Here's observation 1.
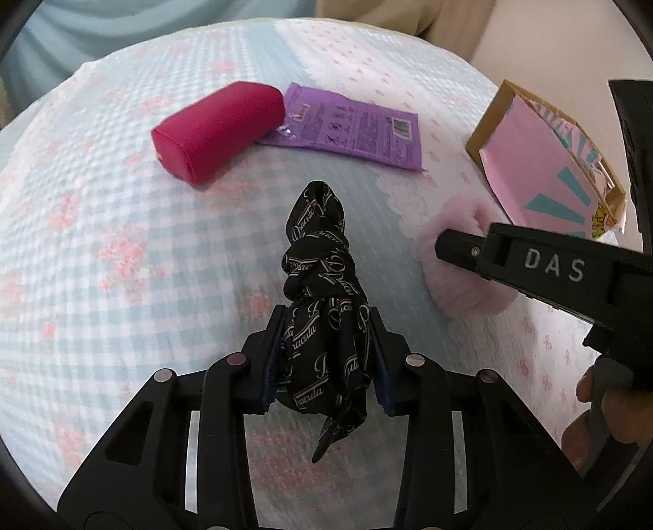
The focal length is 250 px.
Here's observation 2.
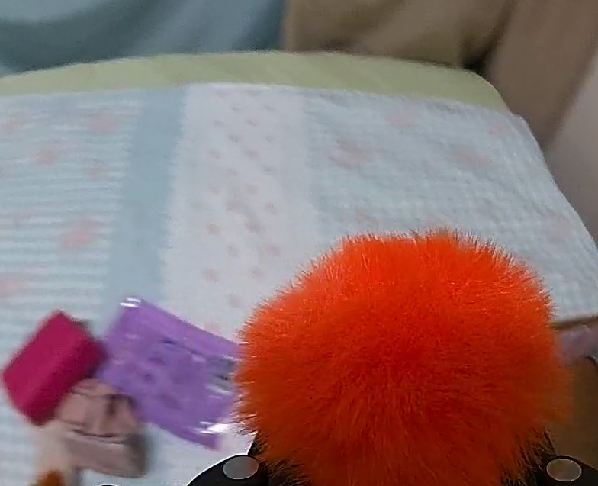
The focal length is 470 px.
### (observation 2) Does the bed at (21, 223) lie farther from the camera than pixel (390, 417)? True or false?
true

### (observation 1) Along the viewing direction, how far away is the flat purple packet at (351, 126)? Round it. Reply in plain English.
It's roughly 21 centimeters from the lens.

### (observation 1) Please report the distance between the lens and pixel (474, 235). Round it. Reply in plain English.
11 centimeters or so.

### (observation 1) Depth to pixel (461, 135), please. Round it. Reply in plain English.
I'd estimate 25 centimeters.

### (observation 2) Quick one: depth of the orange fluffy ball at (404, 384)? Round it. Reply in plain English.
7 centimeters.

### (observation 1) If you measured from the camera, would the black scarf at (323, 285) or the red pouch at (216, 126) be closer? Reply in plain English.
The black scarf.

